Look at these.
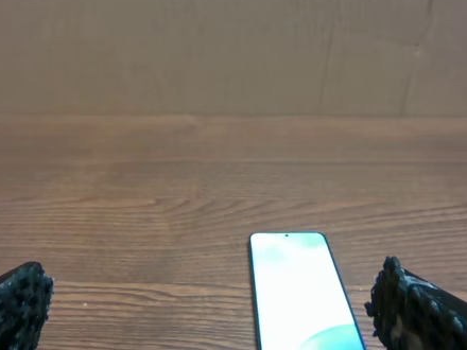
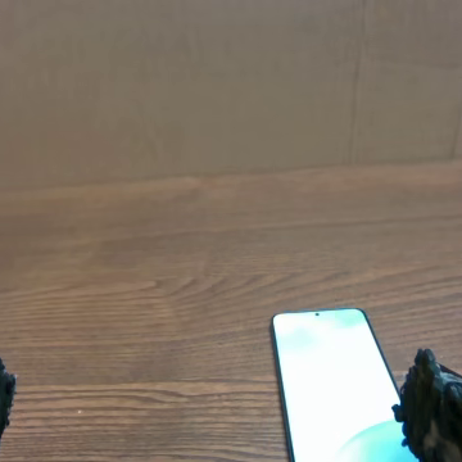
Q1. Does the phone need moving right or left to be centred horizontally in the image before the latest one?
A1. left

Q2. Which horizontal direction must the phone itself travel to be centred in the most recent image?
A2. left

